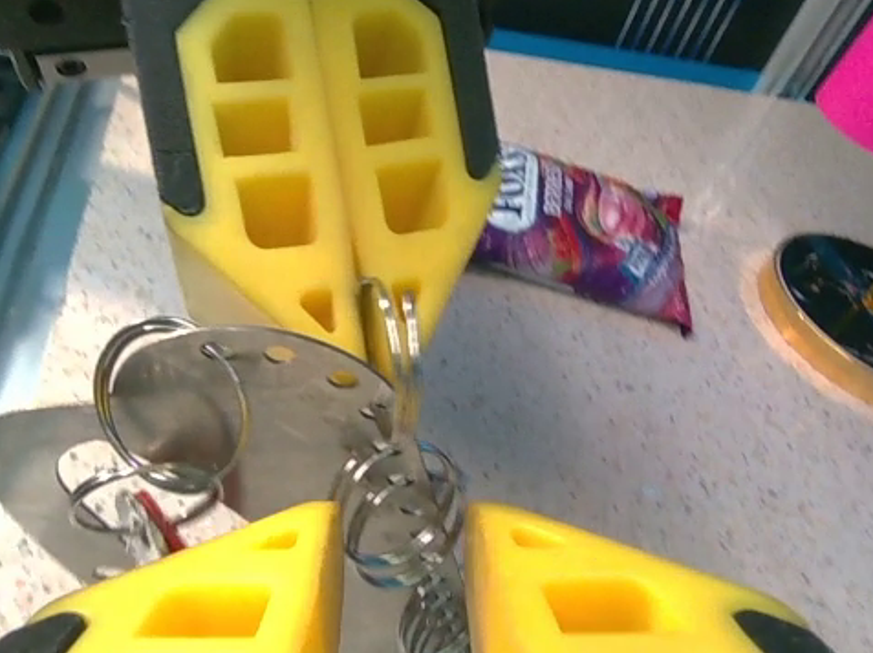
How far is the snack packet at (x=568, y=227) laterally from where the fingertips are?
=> Estimate: 10.3 centimetres to the right.
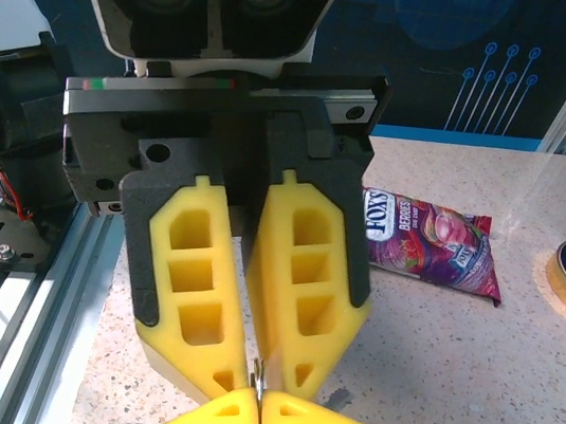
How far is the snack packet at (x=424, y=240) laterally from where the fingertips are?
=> Estimate: 16.1 centimetres to the right.
